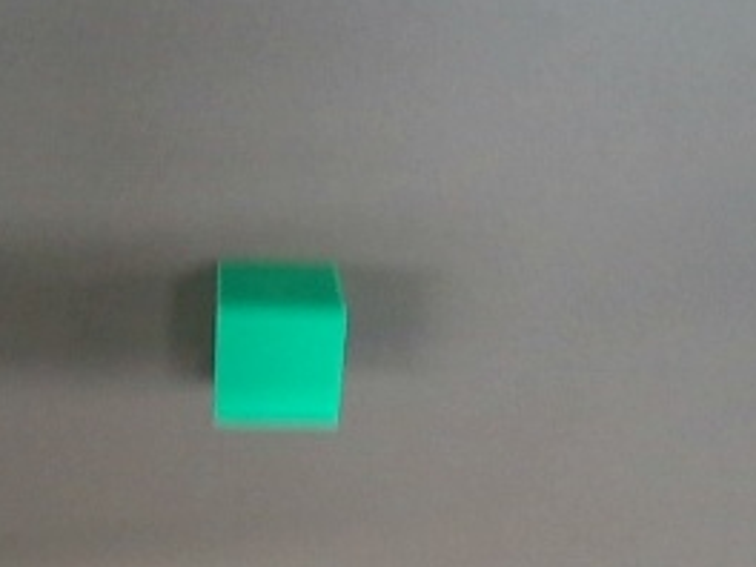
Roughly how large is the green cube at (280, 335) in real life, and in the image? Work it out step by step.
Physical size ≈ 4.8 cm
Opposite edges: (280, 264), (280, 428)
Apparent size = 428 − 264 = 164 px
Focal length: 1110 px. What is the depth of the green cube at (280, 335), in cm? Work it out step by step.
Depth = focal length × physical size ÷ apparent size = 1110 × 4.8 ÷ 164 = 32.5 cm
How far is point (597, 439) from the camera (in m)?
0.358
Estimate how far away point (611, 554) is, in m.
0.379
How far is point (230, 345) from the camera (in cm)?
30.2
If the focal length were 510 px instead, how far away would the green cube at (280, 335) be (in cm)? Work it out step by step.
Depth = focal length × physical size ÷ apparent size = 510 × 4.8 ÷ 164 = 14.9 cm
